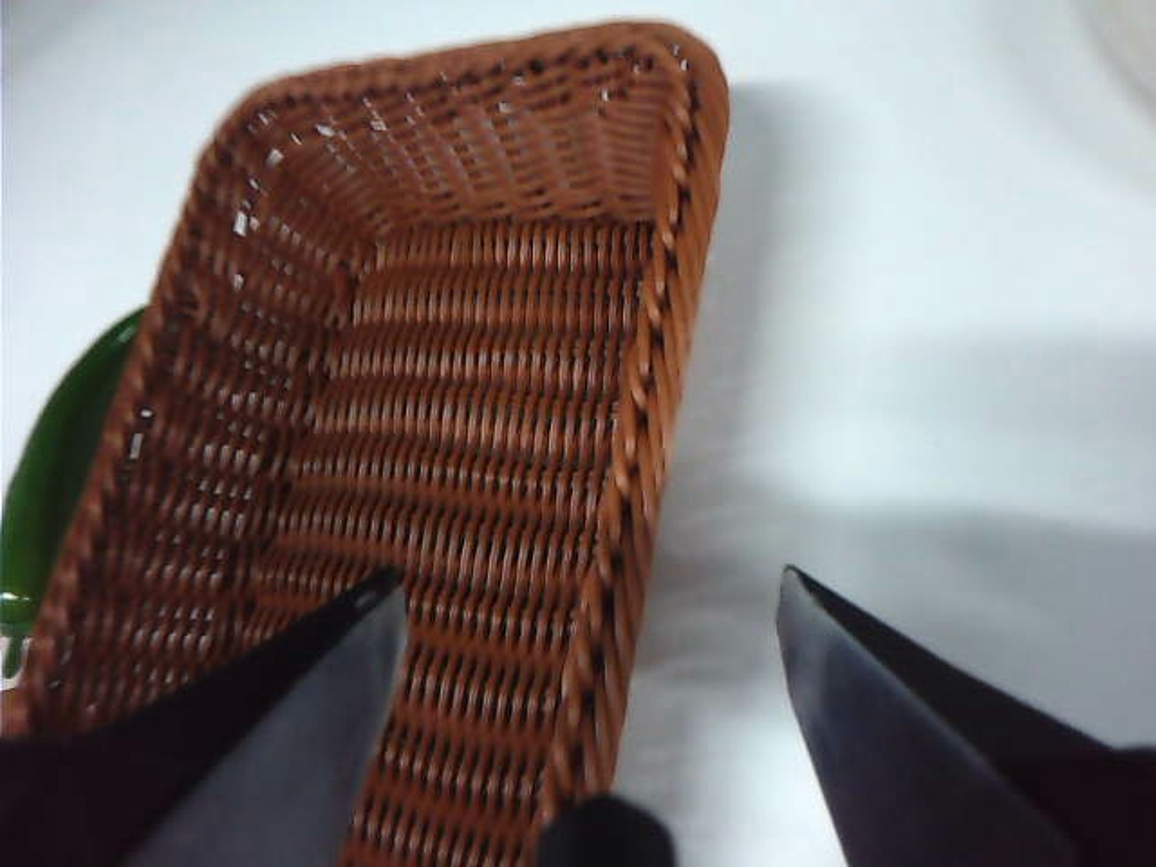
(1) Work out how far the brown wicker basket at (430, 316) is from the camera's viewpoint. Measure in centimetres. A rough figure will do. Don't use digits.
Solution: thirty centimetres
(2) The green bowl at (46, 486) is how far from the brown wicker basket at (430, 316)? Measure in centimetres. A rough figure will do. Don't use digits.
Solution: sixteen centimetres
